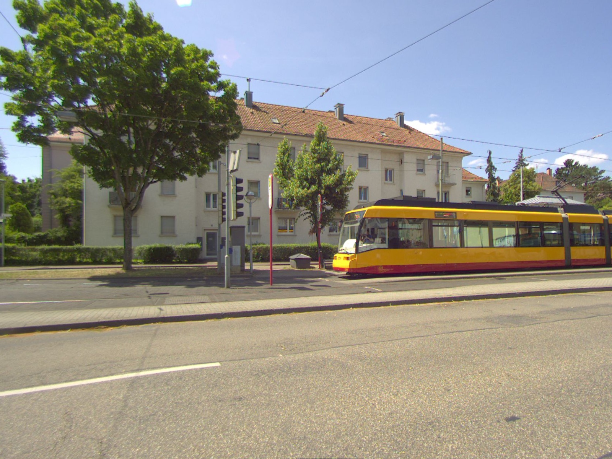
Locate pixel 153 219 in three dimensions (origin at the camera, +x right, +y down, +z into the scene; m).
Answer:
(-11.10, -0.70, 28.26)

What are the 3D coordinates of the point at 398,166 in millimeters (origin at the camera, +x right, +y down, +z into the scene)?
(9072, -5893, 36412)

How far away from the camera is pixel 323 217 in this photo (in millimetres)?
21003

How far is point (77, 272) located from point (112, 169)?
14.5 feet

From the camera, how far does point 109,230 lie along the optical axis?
89.4 feet

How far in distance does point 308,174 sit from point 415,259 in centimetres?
730

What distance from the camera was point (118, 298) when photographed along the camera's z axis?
9985mm

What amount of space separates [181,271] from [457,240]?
1240 centimetres

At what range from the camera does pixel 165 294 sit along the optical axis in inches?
419

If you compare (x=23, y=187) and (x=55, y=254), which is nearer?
(x=55, y=254)

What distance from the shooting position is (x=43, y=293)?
1076 centimetres

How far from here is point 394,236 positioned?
15.6 metres

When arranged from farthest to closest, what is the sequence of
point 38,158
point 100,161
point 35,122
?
point 38,158 > point 100,161 > point 35,122

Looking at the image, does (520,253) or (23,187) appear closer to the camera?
(520,253)

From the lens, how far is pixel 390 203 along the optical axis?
52.5 ft

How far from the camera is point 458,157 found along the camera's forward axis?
38674 millimetres

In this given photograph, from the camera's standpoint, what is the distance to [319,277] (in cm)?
1532

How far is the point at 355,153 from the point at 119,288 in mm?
26202

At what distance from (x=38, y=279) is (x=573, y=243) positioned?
82.2 ft

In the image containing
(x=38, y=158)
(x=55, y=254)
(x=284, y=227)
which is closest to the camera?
(x=55, y=254)

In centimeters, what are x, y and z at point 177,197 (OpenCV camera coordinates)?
(-963, -232, 2885)

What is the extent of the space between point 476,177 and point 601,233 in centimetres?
3705

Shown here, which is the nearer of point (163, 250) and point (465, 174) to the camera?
point (163, 250)
